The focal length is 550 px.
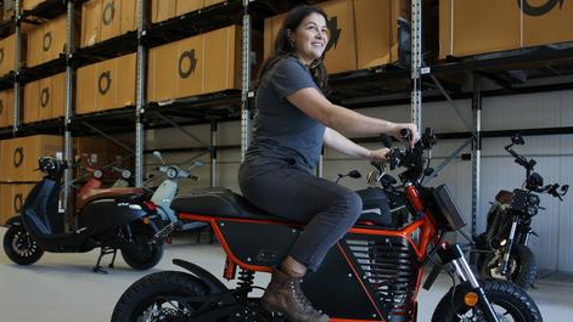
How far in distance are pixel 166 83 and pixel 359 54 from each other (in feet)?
7.64

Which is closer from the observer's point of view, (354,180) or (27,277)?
(27,277)

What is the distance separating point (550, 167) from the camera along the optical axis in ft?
13.8

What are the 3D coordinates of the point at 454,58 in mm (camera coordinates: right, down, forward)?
(1155, -702, 3718)

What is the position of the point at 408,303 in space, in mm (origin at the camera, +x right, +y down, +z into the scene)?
(421, 493, 1859)

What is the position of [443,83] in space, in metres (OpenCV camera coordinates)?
(1.32, -0.66, 4.55)

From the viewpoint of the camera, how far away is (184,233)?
6904 mm

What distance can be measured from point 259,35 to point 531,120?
257 centimetres

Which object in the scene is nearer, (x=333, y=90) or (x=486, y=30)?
(x=486, y=30)

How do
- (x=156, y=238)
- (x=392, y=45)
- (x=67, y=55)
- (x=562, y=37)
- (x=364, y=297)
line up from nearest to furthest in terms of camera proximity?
(x=364, y=297) < (x=156, y=238) < (x=562, y=37) < (x=392, y=45) < (x=67, y=55)

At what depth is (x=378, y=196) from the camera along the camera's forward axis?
1859 millimetres

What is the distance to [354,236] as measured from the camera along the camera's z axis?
1832 millimetres

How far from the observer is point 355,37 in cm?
417

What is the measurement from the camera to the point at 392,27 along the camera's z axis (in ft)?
13.1

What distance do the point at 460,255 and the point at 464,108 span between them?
309cm

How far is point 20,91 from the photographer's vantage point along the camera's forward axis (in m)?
8.15

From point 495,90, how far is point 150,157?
16.5 feet

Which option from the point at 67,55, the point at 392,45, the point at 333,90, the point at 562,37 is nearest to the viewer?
the point at 562,37

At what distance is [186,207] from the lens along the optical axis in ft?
6.16

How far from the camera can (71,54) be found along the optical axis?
7030 millimetres

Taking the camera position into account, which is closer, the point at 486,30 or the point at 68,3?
the point at 486,30

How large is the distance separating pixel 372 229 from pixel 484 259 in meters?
2.08

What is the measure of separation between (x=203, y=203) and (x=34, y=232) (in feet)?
10.3
